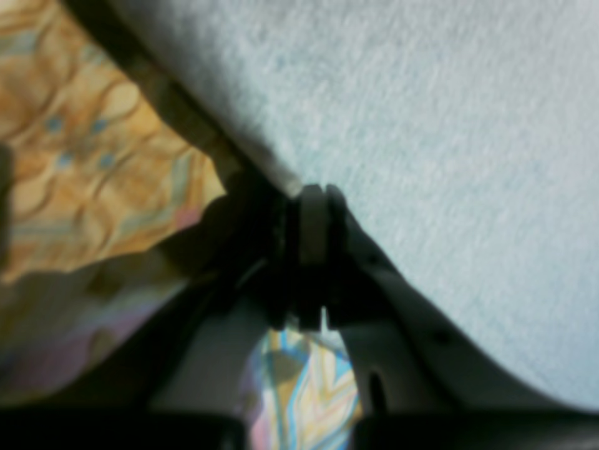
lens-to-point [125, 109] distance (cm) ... 8.7
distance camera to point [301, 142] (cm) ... 11.6
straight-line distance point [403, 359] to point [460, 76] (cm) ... 14.1
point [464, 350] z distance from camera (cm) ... 6.1
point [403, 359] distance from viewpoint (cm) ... 6.4
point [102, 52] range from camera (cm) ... 8.3
